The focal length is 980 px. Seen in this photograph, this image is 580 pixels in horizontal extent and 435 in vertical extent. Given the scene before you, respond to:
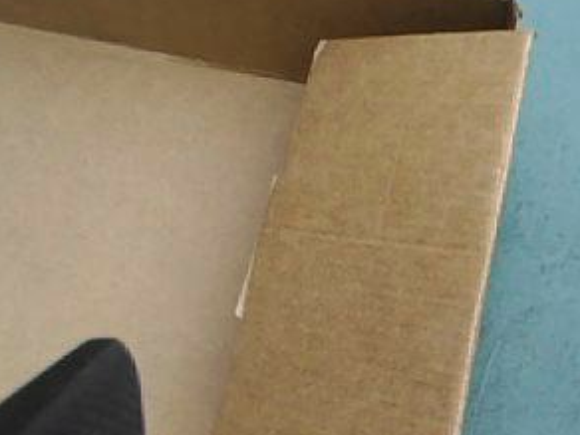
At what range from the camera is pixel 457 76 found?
0.322m

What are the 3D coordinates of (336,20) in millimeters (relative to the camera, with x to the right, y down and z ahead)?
(18, -79, 393)

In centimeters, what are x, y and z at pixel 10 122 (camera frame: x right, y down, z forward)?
(-12.6, -4.4, 47.0)

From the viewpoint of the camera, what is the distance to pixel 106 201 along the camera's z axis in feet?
1.492

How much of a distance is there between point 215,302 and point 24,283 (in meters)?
0.082

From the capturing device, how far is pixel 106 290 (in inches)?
17.40

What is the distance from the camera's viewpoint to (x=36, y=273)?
0.448 metres

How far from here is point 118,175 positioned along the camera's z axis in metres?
0.458

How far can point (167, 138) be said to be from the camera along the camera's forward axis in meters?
0.460

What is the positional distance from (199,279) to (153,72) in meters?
0.103

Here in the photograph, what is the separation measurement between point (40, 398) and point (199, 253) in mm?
336

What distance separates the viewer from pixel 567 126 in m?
0.448

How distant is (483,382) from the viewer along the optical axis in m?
0.417

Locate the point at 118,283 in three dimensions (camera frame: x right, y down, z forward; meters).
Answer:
(-0.073, 0.028, 0.443)

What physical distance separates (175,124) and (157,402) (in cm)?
12.5

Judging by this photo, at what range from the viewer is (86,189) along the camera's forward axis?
1.500 ft

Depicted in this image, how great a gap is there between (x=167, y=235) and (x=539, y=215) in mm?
166

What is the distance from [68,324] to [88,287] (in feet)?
0.057
